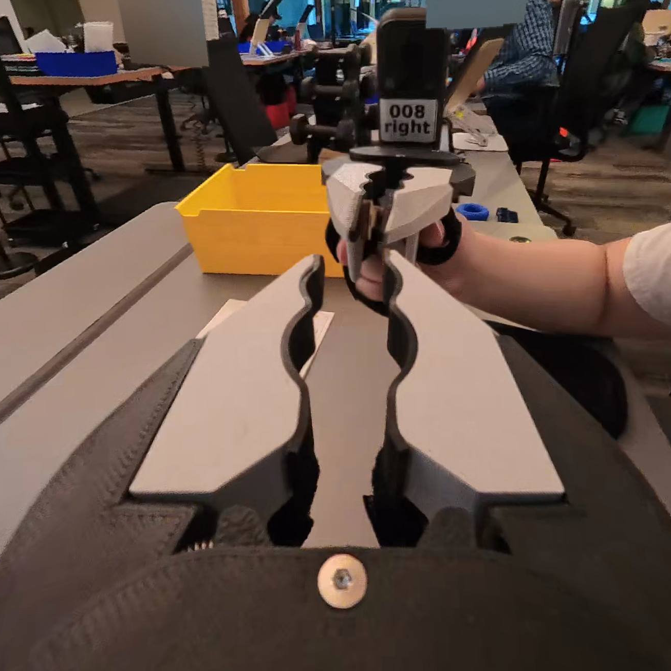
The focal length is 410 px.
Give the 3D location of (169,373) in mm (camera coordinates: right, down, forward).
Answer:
(-34, 7, 89)

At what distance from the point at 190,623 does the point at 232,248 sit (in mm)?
548

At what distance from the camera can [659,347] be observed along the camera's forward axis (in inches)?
61.66

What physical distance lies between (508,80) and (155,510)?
215.6 cm

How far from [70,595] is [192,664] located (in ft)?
0.069

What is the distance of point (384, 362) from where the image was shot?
440 mm

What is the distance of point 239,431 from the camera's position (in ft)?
0.251

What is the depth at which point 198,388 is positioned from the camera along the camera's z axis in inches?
3.35

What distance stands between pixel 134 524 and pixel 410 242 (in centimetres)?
17.0

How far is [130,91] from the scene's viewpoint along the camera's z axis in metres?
2.211

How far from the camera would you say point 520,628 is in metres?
0.049

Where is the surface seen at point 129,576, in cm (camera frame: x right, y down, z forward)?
(-2.7, 3.1, 5.9)

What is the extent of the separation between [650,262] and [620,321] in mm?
71

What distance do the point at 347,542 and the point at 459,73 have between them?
1.175 m

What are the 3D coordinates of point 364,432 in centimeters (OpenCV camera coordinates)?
(2.6, 8.1, 37.2)

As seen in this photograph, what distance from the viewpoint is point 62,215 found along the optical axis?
1867 mm

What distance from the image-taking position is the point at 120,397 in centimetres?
41.4

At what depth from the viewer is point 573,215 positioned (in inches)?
96.71
